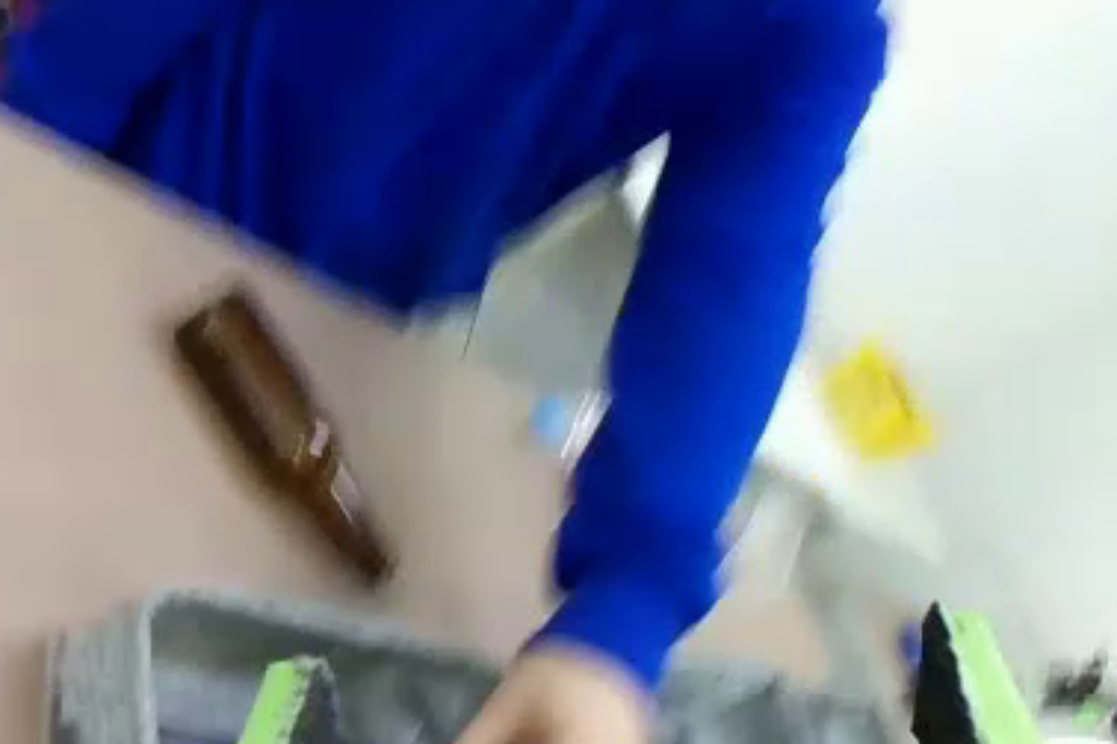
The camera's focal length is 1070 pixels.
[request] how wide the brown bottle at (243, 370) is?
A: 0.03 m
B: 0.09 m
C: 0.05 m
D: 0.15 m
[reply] C: 0.05 m
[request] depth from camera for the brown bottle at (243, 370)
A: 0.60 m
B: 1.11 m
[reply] A: 0.60 m
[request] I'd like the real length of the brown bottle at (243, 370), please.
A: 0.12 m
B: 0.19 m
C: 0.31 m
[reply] B: 0.19 m
